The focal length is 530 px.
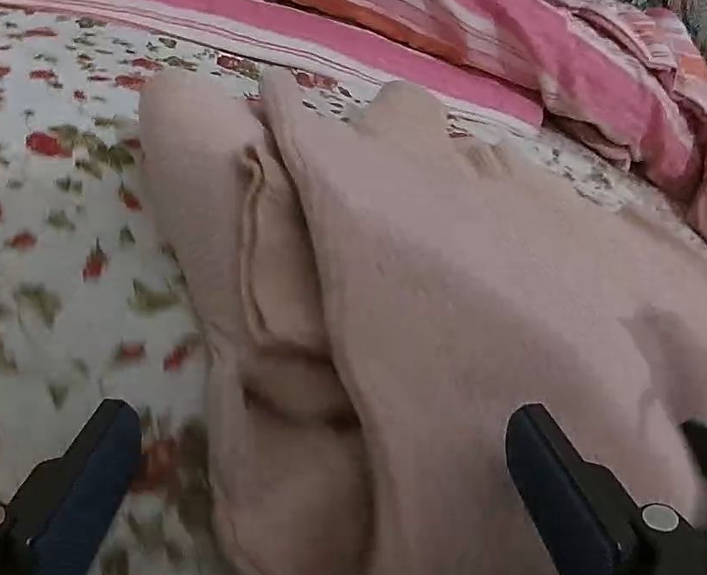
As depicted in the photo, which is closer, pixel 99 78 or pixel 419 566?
pixel 419 566

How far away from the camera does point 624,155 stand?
59.6cm

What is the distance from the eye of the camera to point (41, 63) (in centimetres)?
20.9

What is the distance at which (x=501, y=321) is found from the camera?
0.136 m

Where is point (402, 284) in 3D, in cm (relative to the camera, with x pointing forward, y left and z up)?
(13.2, -1.2, 0.1)

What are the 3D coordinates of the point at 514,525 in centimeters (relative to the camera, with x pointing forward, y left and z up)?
(10.4, -3.6, -5.2)

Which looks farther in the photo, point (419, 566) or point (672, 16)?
point (672, 16)

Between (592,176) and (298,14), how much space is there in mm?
329

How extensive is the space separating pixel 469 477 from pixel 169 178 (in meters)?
0.120

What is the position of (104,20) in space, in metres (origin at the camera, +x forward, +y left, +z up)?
(0.281, 0.159, 0.172)

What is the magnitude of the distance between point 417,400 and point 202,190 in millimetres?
85

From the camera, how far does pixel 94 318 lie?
0.124 meters

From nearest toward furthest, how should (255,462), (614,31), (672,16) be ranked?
1. (255,462)
2. (614,31)
3. (672,16)

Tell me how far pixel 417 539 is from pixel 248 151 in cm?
11.4

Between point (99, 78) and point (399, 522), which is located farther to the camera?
point (99, 78)

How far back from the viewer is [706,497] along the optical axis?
6.18 inches

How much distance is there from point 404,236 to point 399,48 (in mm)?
357

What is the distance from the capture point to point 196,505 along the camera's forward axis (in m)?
0.102

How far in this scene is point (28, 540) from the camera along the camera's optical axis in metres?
0.060

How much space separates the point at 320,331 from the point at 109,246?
7.1cm

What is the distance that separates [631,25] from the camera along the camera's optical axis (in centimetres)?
54.6

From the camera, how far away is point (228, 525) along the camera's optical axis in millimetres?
100

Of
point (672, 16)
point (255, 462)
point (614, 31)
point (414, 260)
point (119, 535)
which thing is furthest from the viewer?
point (672, 16)
